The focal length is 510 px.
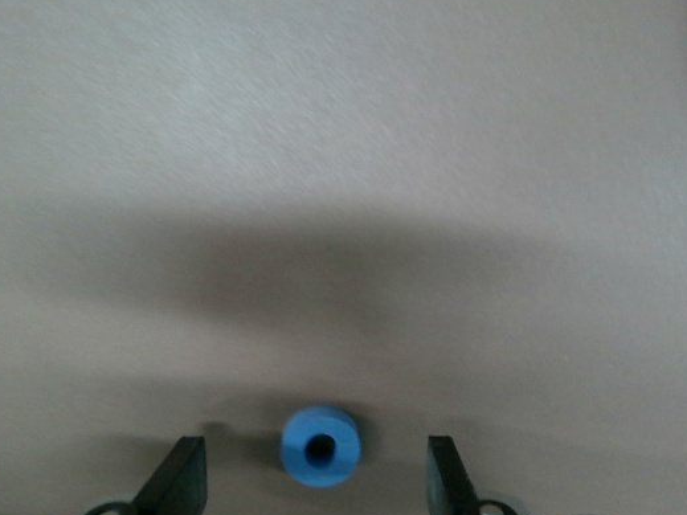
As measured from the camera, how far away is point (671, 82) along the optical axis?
6.24 inches

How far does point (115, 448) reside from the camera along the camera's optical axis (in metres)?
0.160

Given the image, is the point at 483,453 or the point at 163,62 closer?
the point at 163,62

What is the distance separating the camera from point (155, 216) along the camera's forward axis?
0.495 feet

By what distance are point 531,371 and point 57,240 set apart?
153mm

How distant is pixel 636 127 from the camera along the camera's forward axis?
0.160 m

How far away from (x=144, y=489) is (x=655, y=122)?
0.180 m

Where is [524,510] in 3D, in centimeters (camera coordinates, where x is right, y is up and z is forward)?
(6.3, -8.8, 17.6)

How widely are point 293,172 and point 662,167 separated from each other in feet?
0.385

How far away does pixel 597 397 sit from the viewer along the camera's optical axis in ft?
0.566

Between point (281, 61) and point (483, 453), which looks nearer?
point (281, 61)

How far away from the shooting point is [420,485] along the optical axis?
171mm

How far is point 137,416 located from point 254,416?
0.119 feet

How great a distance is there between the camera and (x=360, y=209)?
156mm

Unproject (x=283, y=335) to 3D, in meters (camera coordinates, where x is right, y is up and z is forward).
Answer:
(-0.019, -0.024, 0.160)

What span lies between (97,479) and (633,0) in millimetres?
222

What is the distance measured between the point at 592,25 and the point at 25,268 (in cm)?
18.3

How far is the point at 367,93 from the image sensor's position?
15.1 cm

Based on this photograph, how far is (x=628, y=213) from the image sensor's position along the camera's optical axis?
164mm

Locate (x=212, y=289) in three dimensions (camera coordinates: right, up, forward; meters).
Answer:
(-0.040, -0.010, 0.156)
